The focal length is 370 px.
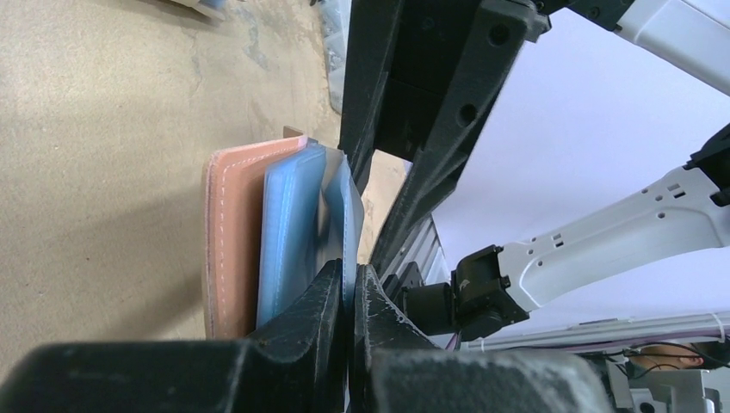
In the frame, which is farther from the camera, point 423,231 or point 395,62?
point 423,231

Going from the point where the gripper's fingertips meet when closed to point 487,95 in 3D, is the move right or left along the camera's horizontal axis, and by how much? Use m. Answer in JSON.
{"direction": "right", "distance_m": 0.056}

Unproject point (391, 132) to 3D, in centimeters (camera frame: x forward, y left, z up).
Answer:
(18.8, -1.1, 3.8)

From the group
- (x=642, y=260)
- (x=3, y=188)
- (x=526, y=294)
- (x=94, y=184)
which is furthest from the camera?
(x=526, y=294)

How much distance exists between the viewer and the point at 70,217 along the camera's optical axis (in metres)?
0.17

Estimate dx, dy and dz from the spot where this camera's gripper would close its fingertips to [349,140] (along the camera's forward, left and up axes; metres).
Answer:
(0.018, 0.002, 0.055)

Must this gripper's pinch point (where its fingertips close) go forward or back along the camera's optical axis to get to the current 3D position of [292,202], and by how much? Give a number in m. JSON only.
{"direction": "back", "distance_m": 0.037}

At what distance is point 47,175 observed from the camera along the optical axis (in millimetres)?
161

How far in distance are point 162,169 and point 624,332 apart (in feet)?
2.50

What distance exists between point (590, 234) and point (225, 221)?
357 millimetres

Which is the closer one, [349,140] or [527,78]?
[349,140]

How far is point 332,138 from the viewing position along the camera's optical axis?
1.430ft

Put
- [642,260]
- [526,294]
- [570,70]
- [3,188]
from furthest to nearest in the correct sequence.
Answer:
[570,70], [526,294], [642,260], [3,188]

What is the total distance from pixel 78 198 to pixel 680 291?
0.81 meters

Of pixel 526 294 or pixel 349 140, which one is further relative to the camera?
pixel 526 294

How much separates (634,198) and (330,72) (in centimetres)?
35.7

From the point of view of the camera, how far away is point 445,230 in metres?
0.75

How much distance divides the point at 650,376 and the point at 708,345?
0.383ft

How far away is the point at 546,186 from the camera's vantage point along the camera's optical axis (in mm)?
660

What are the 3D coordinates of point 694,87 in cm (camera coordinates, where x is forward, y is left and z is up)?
(54.8, -48.4, 18.0)

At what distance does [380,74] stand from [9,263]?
0.17 meters

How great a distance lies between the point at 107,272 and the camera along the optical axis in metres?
0.17

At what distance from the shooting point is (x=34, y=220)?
6.01 inches

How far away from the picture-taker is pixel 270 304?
0.349 feet

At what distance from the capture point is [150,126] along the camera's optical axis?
0.21m

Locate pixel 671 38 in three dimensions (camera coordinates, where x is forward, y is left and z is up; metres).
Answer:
(0.220, -0.181, 0.102)

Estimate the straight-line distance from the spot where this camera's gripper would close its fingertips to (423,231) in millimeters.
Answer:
549
